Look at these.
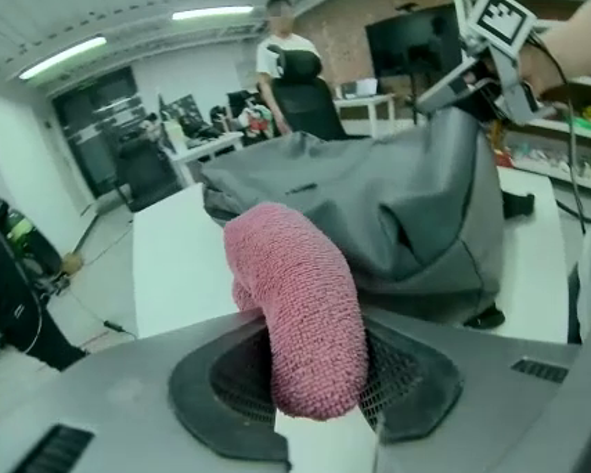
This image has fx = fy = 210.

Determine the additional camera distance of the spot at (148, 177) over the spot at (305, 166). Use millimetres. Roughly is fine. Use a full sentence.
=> The depth of the spot at (148, 177) minus the depth of the spot at (305, 166) comes out to 1703 millimetres.
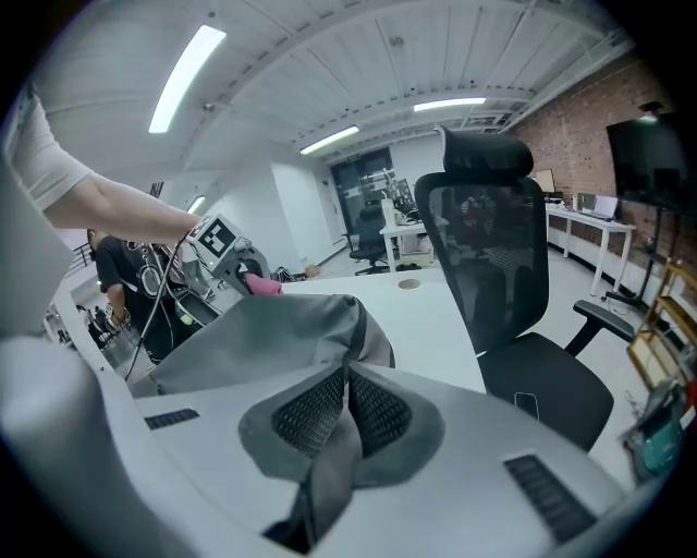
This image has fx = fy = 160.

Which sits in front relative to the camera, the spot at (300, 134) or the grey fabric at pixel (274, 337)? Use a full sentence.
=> Of the grey fabric at pixel (274, 337) and the spot at (300, 134), the one nearer the lens is the grey fabric at pixel (274, 337).
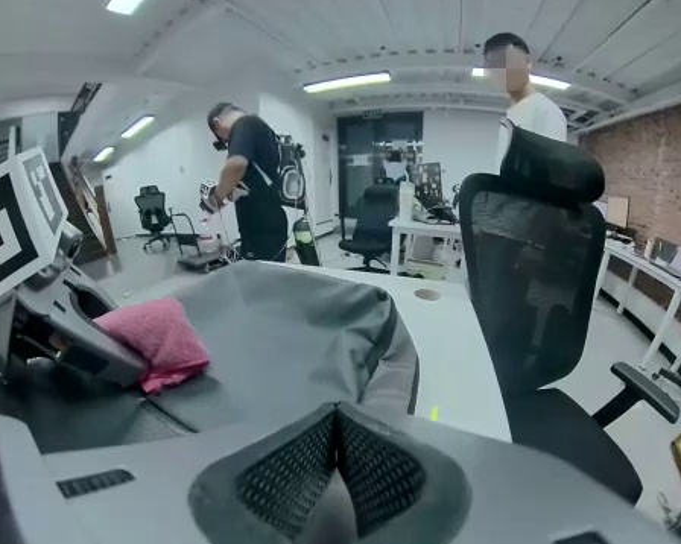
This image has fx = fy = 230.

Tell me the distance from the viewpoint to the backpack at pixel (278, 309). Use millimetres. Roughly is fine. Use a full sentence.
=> The camera sees the backpack at pixel (278, 309) at a depth of 282 millimetres.
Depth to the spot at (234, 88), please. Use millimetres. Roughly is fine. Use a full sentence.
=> The photo places the spot at (234, 88) at a depth of 2655 millimetres.
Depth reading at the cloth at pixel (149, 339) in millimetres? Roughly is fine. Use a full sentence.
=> From the viewpoint of this photo, the cloth at pixel (149, 339) is 161 millimetres away.
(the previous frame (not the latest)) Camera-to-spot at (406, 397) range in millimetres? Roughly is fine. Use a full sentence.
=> The distance between the lens and the spot at (406, 397) is 61 millimetres.
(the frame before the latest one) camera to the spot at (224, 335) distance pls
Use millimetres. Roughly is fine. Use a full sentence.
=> The estimated depth of the spot at (224, 335) from the camera is 226 millimetres.
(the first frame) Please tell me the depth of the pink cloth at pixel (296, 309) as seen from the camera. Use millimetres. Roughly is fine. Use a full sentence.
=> The camera sees the pink cloth at pixel (296, 309) at a depth of 77 millimetres.
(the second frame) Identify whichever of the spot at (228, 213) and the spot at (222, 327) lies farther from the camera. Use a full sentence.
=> Looking at the spot at (228, 213) and the spot at (222, 327), the one further back is the spot at (228, 213).
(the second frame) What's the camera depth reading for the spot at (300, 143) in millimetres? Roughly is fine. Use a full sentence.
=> The camera sees the spot at (300, 143) at a depth of 2816 millimetres.
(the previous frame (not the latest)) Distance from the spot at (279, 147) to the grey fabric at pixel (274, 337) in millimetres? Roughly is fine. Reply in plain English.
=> Straight-line distance, the grey fabric at pixel (274, 337) to the spot at (279, 147): 4000 millimetres.
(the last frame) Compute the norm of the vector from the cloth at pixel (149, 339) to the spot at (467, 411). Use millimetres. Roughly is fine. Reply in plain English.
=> Straight-line distance, the cloth at pixel (149, 339) to the spot at (467, 411): 316 millimetres.
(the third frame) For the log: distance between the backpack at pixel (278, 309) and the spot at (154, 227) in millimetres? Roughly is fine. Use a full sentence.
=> The estimated distance from the spot at (154, 227) to the backpack at pixel (278, 309) is 4421 millimetres.
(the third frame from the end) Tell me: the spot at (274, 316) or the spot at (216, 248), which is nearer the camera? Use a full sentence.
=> Comparing the spot at (274, 316) with the spot at (216, 248), the nearer to the camera is the spot at (274, 316).
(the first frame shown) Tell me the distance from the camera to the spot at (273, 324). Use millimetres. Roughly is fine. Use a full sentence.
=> The spot at (273, 324) has a depth from the camera of 81 millimetres.
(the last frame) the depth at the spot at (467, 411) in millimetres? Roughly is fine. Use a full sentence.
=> From the look of it, the spot at (467, 411) is 197 millimetres from the camera.
